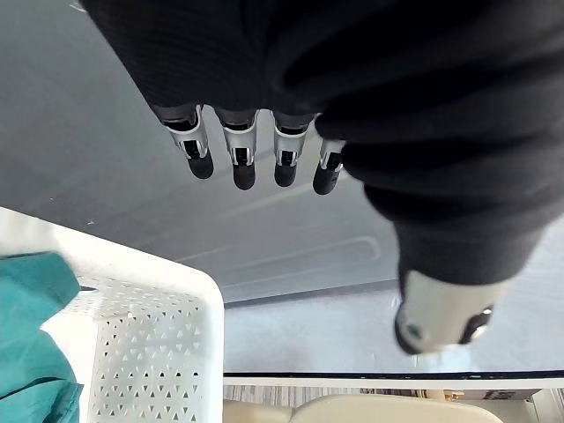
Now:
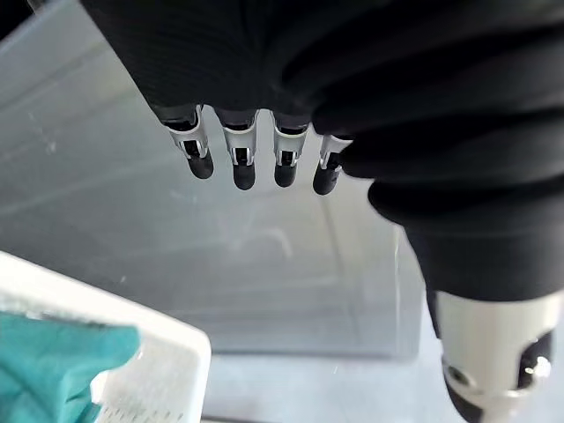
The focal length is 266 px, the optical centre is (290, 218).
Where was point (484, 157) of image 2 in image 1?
on the gripper
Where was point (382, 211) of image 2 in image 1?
on the gripper
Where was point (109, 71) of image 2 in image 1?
out of view
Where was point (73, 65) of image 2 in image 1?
out of view
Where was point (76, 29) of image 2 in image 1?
out of view
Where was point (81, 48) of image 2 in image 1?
out of view
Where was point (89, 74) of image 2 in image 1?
out of view
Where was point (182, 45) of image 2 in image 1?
on the gripper
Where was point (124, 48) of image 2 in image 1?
on the gripper
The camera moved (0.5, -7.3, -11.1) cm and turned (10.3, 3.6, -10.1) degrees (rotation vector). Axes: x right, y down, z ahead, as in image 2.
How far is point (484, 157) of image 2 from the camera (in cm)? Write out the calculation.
Match in image 1: it moves with the camera, so can't triangulate
Depth by eye: about 4.7 cm
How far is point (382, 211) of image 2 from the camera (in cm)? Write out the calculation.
Match in image 1: it moves with the camera, so can't triangulate
Depth by eye: about 7.3 cm
